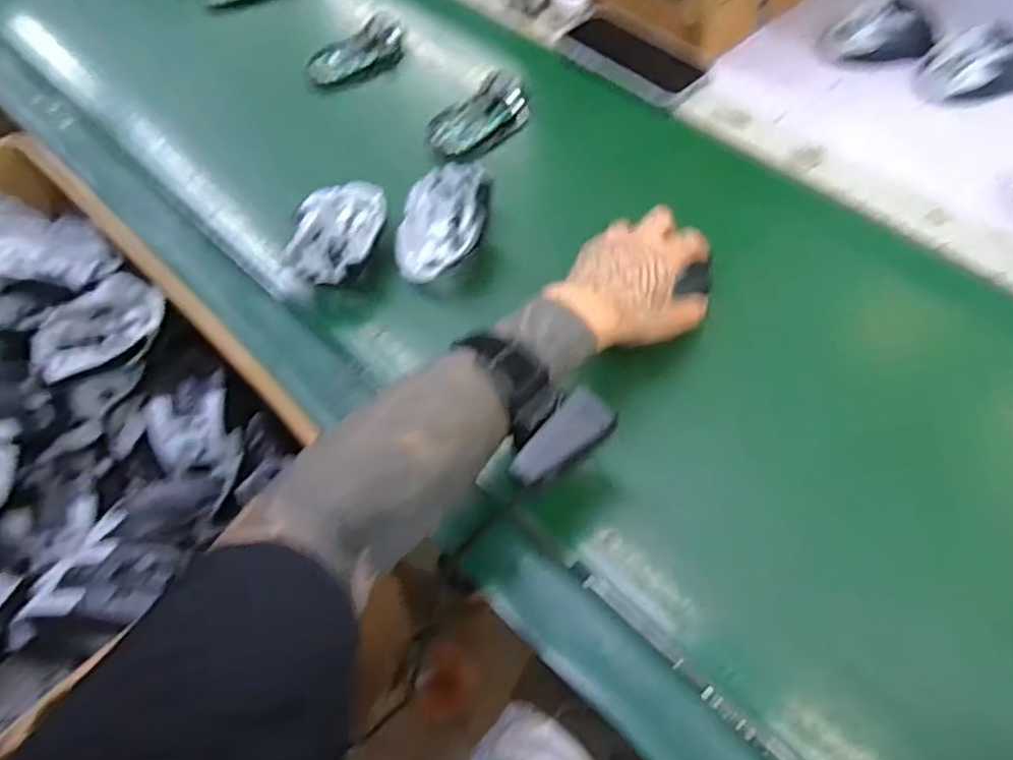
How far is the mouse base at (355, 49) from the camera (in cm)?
70.3
